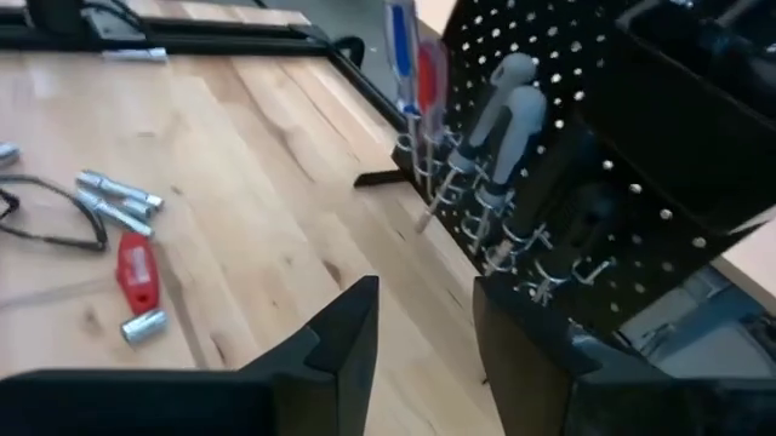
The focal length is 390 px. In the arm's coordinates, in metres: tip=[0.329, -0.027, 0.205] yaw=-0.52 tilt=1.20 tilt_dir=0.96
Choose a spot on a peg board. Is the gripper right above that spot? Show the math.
Peg board: pixel (559, 30)
Going straight down, the gripper lands: below the picture
Error right in the picture ≈ 0.118 m
Error up in the picture ≈ 0.251 m
Picture right, in the arm's axes = (cos(yaw), sin(yaw)) = (cos(-0.52), sin(-0.52)) = (0.868, -0.497)
Picture up, in the arm's axes = (-sin(yaw), cos(yaw)) = (0.497, 0.868)
Move = error right * picture right + error up * picture up = 0.118 * (0.868, -0.497) + 0.251 * (0.497, 0.868) = (0.227, 0.159) m
Target = tip + move = (0.329, -0.027) + (0.227, 0.159) = (0.556, 0.132) m
Distance to move = sqrt(0.227^2 + 0.159^2) = 0.277 m
Lined up (within 0.02 m)? 0.277 >= 0.02, so no
